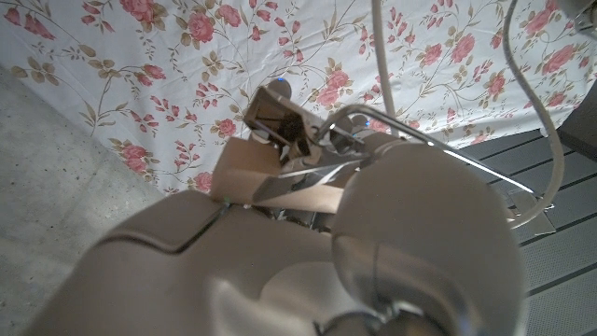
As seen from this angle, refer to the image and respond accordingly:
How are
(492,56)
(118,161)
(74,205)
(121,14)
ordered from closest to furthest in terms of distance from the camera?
(121,14), (74,205), (492,56), (118,161)

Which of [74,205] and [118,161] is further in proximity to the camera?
[118,161]

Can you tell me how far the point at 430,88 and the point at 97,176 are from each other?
1.035 metres

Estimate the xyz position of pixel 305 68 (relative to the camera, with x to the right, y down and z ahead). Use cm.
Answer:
(0.8, -24.8, 52.2)

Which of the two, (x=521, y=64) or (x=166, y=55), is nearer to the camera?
(x=166, y=55)

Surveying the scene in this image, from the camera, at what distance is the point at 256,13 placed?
432mm

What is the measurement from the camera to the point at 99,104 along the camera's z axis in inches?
18.72

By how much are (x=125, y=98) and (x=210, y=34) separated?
249 mm

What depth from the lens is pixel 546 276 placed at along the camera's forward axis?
1.041 m

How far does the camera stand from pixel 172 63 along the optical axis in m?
0.456

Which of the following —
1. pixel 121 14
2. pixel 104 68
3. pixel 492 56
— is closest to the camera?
pixel 121 14

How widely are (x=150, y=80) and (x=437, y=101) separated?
2.597 feet

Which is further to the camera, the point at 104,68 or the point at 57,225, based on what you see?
the point at 57,225

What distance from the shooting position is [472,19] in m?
0.526

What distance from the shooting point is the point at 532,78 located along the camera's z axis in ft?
2.224

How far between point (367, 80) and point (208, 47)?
1.319 feet

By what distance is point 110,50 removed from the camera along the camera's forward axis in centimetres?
41.9

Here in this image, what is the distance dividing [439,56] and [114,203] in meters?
1.051

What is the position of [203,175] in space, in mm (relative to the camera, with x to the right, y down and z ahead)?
(-323, 2, 678)

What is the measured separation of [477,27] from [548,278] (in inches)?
48.86

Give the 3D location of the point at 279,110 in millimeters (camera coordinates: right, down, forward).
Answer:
(-13, -33, 114)

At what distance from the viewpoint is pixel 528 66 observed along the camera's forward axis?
25.54 inches

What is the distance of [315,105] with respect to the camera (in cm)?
59.1
